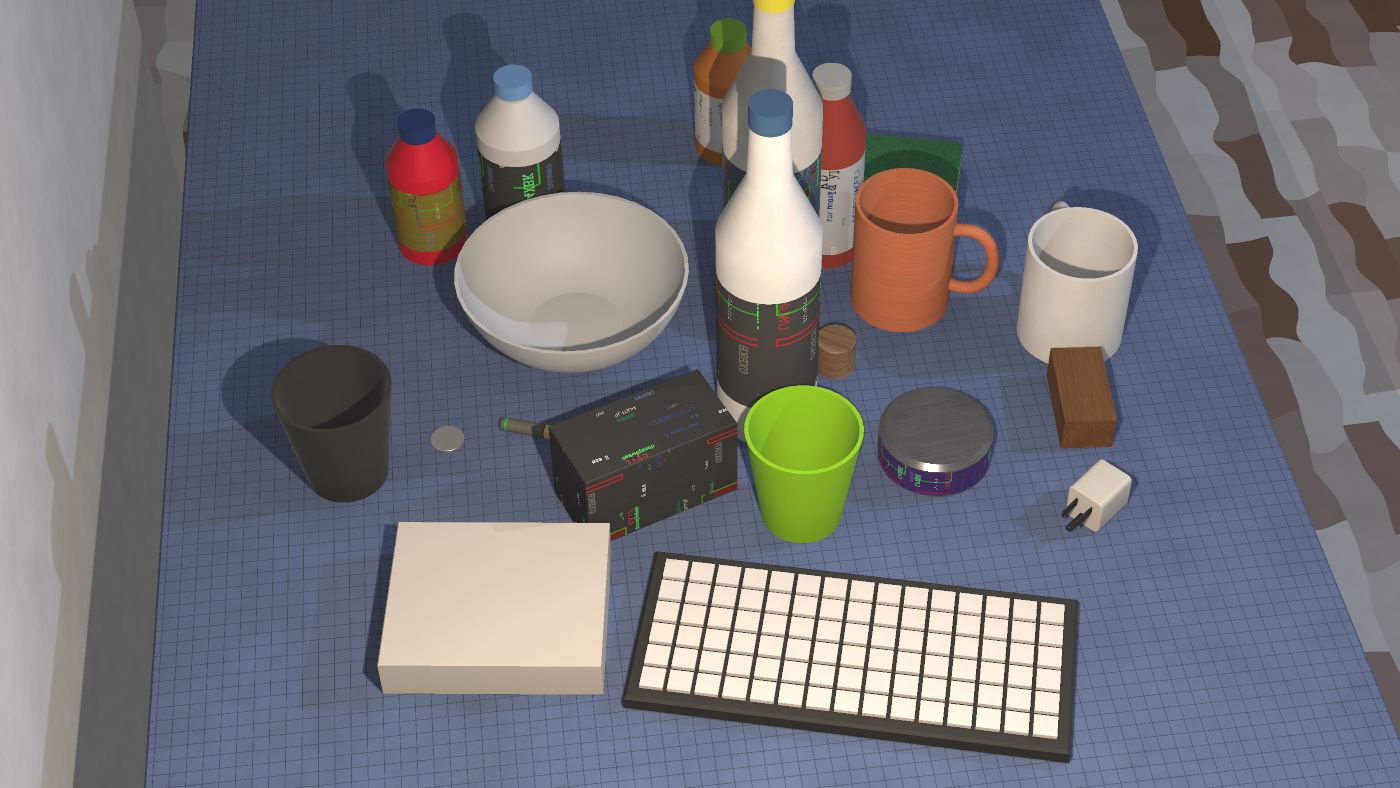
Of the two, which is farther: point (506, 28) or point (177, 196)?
point (177, 196)

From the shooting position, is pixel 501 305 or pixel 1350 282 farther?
pixel 1350 282

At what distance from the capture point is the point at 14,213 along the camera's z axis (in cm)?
157.7

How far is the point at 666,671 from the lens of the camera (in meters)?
1.48

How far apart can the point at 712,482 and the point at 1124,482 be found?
299mm

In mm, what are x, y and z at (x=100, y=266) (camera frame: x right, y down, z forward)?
(-519, -110, 1871)

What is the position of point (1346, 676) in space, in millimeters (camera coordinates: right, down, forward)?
(444, 194, 1484)

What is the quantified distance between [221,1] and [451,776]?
90.2cm

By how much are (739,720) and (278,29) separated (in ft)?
2.88

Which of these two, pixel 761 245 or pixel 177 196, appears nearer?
pixel 761 245

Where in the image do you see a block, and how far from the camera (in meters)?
(1081,397), 1.625 meters

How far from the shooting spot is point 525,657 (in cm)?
146.2

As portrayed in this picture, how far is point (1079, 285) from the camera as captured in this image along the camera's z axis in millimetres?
1622

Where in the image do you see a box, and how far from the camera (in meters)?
[497, 609], 1.490 meters

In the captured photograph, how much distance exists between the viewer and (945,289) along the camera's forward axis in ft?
5.60

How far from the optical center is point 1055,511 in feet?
5.21

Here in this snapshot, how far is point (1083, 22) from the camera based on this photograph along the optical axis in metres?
1.99

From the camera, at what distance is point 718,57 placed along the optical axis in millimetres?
1789

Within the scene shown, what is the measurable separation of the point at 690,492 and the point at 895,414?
165 millimetres
